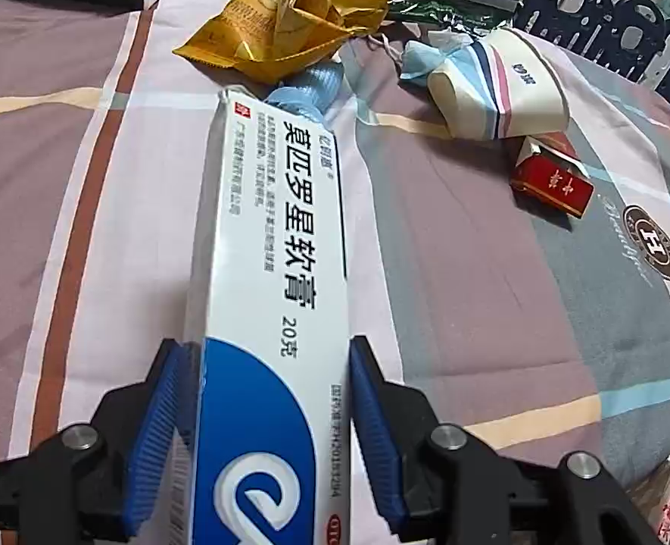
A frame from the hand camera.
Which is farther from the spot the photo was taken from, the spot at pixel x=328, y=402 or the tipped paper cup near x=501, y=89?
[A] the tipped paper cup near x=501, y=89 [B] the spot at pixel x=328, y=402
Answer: A
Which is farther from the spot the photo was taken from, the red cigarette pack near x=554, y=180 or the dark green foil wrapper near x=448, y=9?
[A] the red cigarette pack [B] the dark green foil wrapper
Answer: B
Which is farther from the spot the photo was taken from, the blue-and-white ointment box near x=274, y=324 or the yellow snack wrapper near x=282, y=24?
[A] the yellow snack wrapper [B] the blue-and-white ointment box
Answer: A
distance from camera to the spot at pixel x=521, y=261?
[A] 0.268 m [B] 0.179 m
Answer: A
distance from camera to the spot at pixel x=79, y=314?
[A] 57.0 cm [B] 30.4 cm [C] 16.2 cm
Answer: C
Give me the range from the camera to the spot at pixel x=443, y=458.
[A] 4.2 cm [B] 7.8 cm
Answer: B
